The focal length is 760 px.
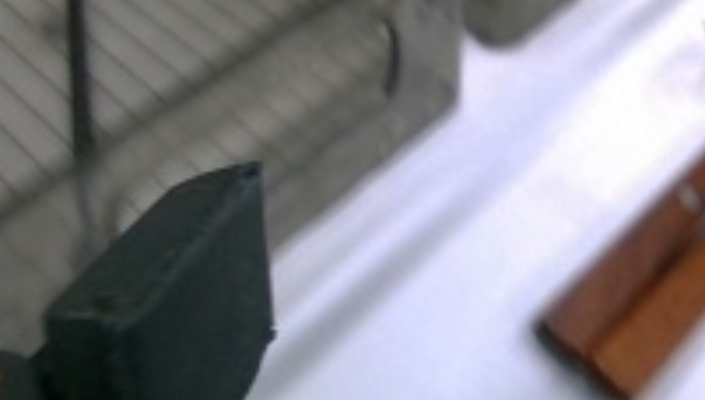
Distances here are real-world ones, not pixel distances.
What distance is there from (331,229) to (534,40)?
0.105m

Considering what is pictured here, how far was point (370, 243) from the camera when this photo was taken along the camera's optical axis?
22.4 centimetres

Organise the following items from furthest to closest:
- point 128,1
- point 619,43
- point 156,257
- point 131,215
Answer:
1. point 128,1
2. point 619,43
3. point 131,215
4. point 156,257

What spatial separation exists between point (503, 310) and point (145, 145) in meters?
0.104

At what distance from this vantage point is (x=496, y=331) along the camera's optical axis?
205 mm

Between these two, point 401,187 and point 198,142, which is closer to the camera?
point 198,142

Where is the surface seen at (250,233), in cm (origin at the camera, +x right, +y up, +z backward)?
(-1.2, -0.4, -9.3)

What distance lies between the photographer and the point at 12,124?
10.25 inches

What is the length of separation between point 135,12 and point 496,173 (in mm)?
146

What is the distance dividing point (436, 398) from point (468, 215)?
5.6 cm

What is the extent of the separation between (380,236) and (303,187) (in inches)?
1.14

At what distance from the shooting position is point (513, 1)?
247 millimetres

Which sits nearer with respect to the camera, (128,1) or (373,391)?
(373,391)

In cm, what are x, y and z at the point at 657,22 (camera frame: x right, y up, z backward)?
(11.4, 6.6, -26.8)

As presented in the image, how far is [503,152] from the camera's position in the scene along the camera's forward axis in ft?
0.785

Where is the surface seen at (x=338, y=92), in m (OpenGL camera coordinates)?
(-0.003, 0.027, -0.196)

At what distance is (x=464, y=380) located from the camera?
198 mm

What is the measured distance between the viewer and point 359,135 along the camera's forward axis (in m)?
0.216

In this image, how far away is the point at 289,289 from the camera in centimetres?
21.8

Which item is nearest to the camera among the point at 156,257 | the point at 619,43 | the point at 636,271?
the point at 156,257

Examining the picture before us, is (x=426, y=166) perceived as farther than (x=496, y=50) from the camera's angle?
No

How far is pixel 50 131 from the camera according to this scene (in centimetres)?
25.7

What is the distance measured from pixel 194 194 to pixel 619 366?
12.9 centimetres
